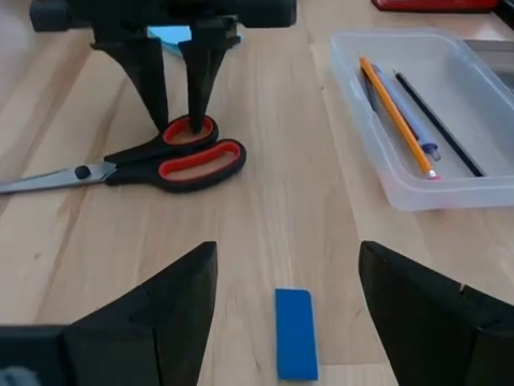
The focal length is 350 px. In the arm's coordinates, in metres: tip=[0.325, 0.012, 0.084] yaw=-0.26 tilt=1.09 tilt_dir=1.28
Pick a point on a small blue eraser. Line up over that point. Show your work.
Small blue eraser: pixel (297, 349)
Going straight down, the gripper lands at: (262, 353)
Offset right in the image ≈ 0.018 m
Offset up in the image ≈ 0.002 m
Image right, in the arm's axes = (cos(yaw), sin(yaw)) = (cos(-0.26), sin(-0.26)) = (0.966, -0.257)
Image up, in the arm's axes = (-sin(yaw), cos(yaw)) = (0.257, 0.966)
Move = offset right × image right + offset up × image up = 0.018 × (0.966, -0.257) + 0.002 × (0.257, 0.966) = (0.018, -0.003) m
Target = tip + move = (0.325, 0.012) + (0.018, -0.003) = (0.343, 0.009) m
Length of the move = √(0.018² + (-0.003)²) = 0.018 m
Lined up before the move (within 0.02 m)? 0.018 < 0.02, so yes
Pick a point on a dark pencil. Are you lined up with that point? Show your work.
Dark pencil: pixel (401, 78)
Going straight down, the gripper lands at: (262, 353)
Offset right in the image ≈ 0.145 m
Offset up in the image ≈ 0.270 m
Image right, in the arm's axes = (cos(yaw), sin(yaw)) = (cos(-0.26), sin(-0.26)) = (0.966, -0.257)
Image up, in the arm's axes = (-sin(yaw), cos(yaw)) = (0.257, 0.966)
Move = offset right × image right + offset up × image up = 0.145 × (0.966, -0.257) + 0.270 × (0.257, 0.966) = (0.209, 0.224) m
Target = tip + move = (0.325, 0.012) + (0.209, 0.224) = (0.534, 0.236) m
Length of the move = √(0.209² + 0.224²) = 0.306 m
Lined up (within 0.02 m)? 0.306 ≥ 0.02, so no
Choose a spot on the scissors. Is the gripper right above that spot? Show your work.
Scissors: pixel (147, 164)
Going straight down, the gripper lands at: (262, 353)
Offset right in the image ≈ -0.084 m
Offset up in the image ≈ 0.124 m
Image right, in the arm's axes = (cos(yaw), sin(yaw)) = (cos(-0.26), sin(-0.26)) = (0.966, -0.257)
Image up, in the arm's axes = (-sin(yaw), cos(yaw)) = (0.257, 0.966)
Move = offset right × image right + offset up × image up = -0.084 × (0.966, -0.257) + 0.124 × (0.257, 0.966) = (-0.049, 0.141) m
Target = tip + move = (0.325, 0.012) + (-0.049, 0.141) = (0.276, 0.153) m
Length of the move = √((-0.049)² + 0.141²) = 0.149 m
Lined up (within 0.02 m)? 0.149 ≥ 0.02, so no
